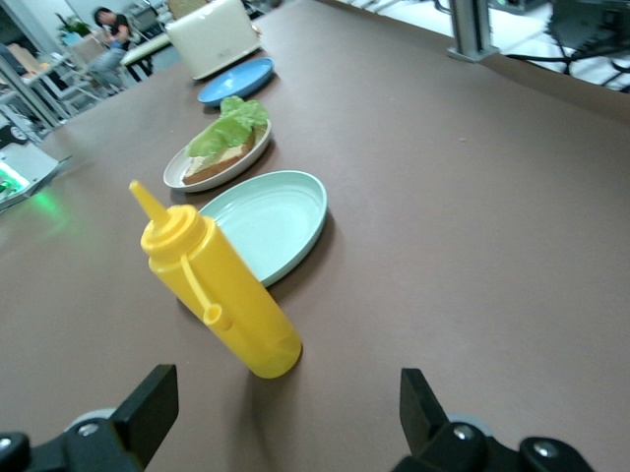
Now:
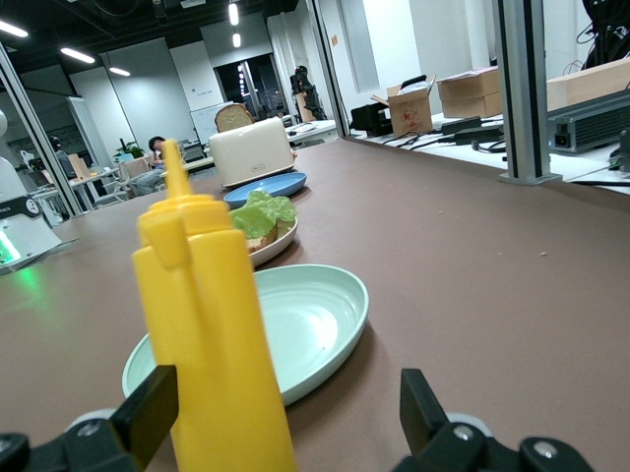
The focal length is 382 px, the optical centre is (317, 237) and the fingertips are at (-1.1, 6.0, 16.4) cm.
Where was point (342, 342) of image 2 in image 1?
[310, 232]
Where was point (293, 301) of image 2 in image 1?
[273, 201]
